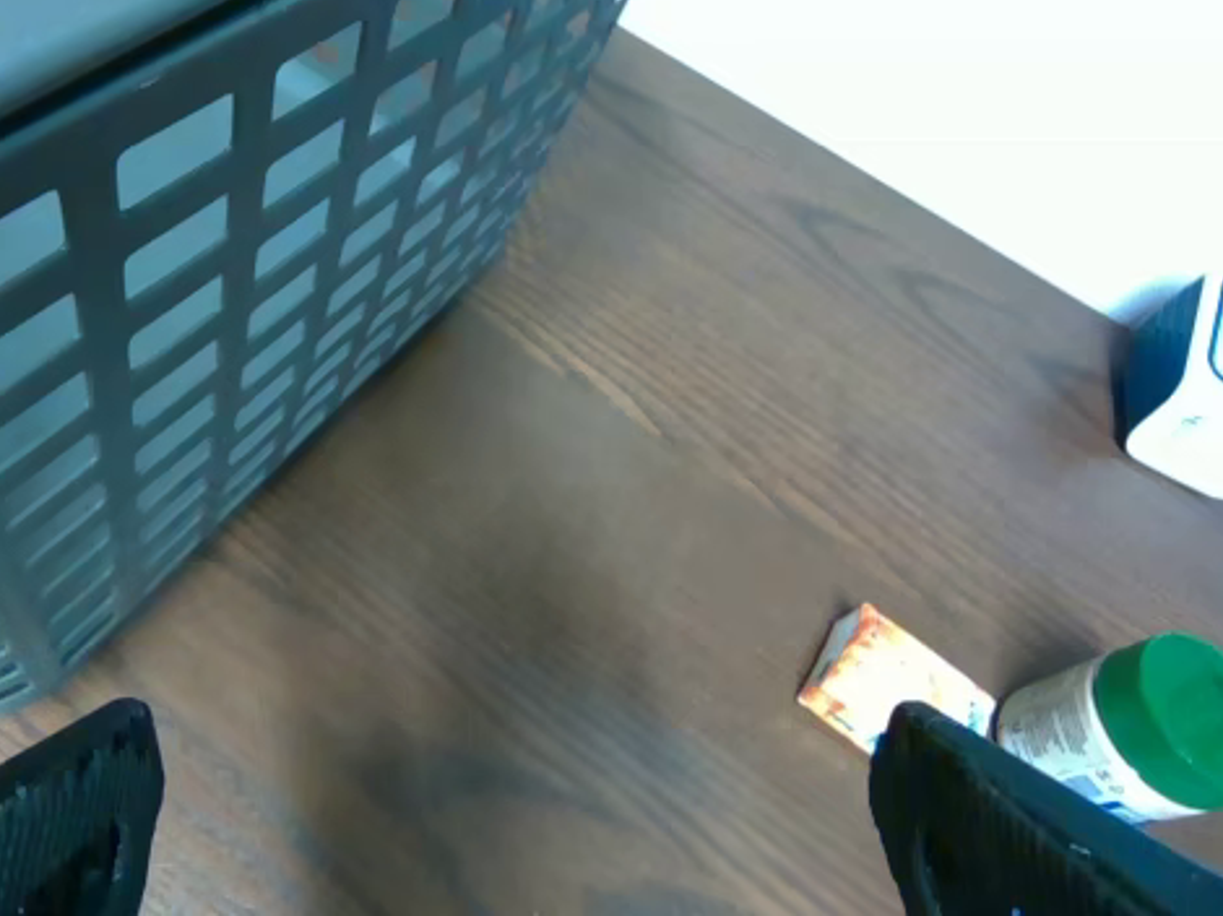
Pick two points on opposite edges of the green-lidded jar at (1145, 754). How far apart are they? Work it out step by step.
Actual span: about 6.6 cm
Endpoints: (1119, 650), (1161, 817)
Span in pixels = sqrt((1161 - 1119)^2 + (817 - 650)^2) = 172 px
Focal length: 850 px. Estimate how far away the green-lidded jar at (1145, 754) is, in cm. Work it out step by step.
Distance from the camera = focal length * actual span / span in pixels = 850 * 6.6 / 172 = 32.6 cm
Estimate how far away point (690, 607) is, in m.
0.389
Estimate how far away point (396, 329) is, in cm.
34.3
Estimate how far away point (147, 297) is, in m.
0.162
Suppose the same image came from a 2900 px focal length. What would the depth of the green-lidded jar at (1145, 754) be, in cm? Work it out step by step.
Distance from the camera = focal length * actual span / span in pixels = 2900 * 6.6 / 172 = 111.3 cm
